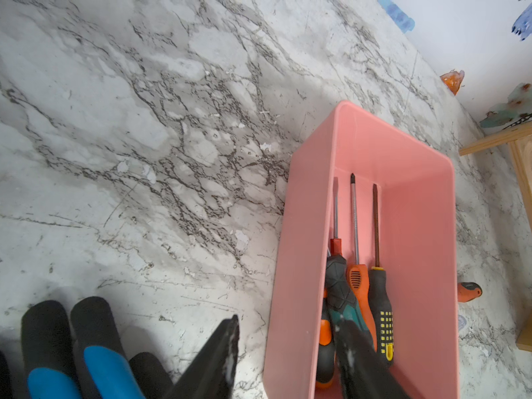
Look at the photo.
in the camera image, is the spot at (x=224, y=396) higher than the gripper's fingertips No.
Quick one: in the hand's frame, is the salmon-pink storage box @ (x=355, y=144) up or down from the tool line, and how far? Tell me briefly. Shift 3.8 cm up.
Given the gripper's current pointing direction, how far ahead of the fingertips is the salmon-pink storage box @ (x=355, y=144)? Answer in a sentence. The remaining forward travel before the fingers are even with the salmon-pink storage box @ (x=355, y=144) is 15.4 cm.
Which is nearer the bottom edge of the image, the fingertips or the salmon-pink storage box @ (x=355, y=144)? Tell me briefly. The fingertips are nearer the bottom of the image than the salmon-pink storage box @ (x=355, y=144).
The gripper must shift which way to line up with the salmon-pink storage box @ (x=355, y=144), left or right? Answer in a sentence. To bring the tool in line with the salmon-pink storage box @ (x=355, y=144), nudge it right.
